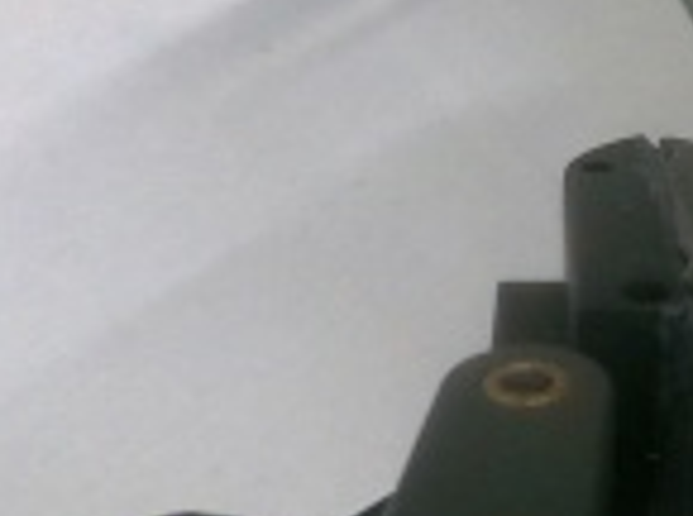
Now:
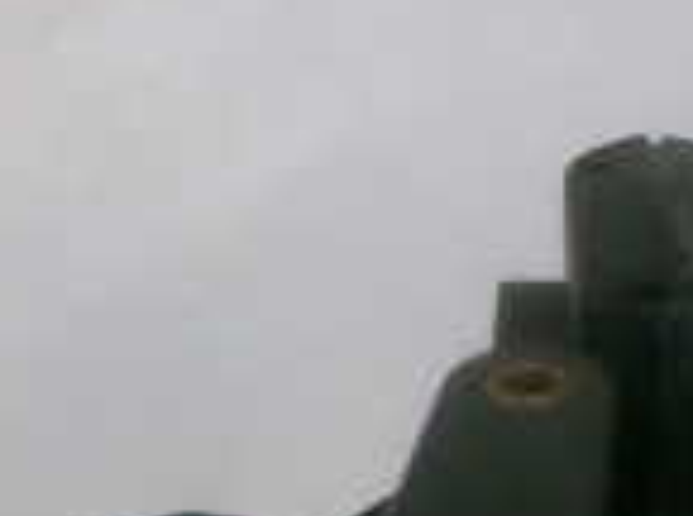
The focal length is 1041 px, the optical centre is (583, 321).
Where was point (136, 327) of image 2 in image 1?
[212, 55]
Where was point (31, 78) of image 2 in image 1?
out of view
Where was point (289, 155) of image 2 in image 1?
out of view
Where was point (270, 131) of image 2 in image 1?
out of view
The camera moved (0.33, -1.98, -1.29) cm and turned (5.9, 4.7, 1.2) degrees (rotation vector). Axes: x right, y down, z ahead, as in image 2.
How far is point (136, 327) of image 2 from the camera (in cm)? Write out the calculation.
Match in image 1: (212, 55)
Lens distortion: small
Without the rotation = (212, 55) rotated by (-5.9, -4.7, -1.2) degrees = (117, 169)
Parallax in y = 169 − 327 = -158 px
Pixels from centre = 169 − 321 = -152 px
Depth = (focal length × move down − pixels from centre × move ahead) / parallax = (1041 × (-1.98) − (-152) × (-1.29)) / (-158) = (-2061.18 − 196.08) / (-158) = -2257.26 / (-158) = 14.3 cm
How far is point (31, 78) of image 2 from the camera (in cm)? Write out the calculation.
Match in image 1: out of view, so can't triangulate
Depth ≈ 15.4 cm
